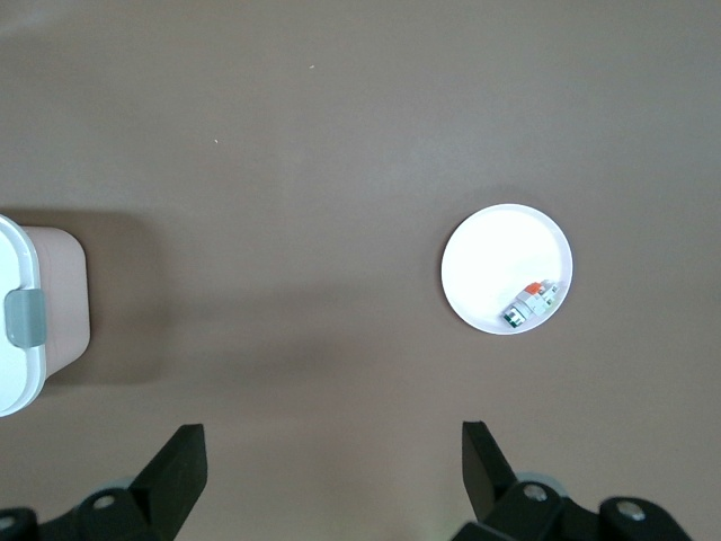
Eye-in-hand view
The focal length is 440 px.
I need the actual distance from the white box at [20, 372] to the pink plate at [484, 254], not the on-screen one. 0.590 m
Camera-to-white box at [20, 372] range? 0.483 m
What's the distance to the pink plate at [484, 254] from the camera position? 0.620 m
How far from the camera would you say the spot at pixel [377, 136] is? 0.605 m
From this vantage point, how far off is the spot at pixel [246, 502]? 0.674 m
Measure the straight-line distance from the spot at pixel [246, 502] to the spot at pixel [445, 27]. 0.755 m
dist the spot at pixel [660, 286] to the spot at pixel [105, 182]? 0.814 m
